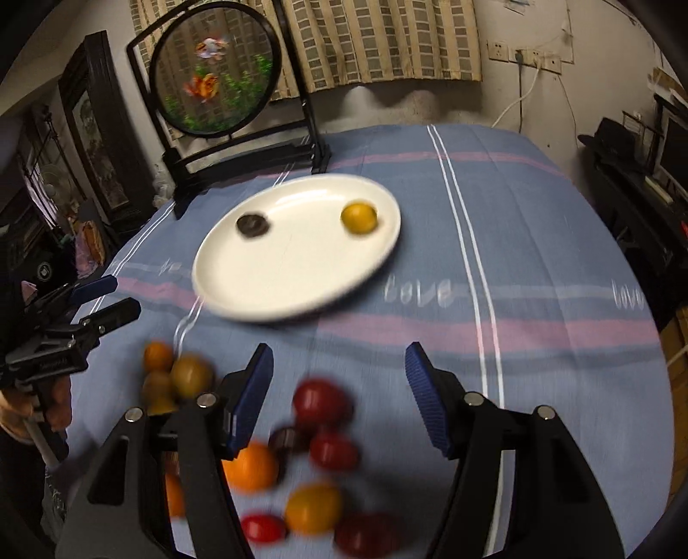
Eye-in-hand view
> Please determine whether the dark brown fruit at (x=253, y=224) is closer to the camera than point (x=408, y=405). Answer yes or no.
no
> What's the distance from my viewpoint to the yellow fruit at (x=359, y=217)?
11.2 inches
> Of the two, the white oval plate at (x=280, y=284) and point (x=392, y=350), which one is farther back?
the white oval plate at (x=280, y=284)
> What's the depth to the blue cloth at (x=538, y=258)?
8.5 inches
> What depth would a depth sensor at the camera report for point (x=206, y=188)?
21.8 inches
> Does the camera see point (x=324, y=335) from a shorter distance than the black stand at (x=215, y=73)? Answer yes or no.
yes
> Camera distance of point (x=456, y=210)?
11.5 inches
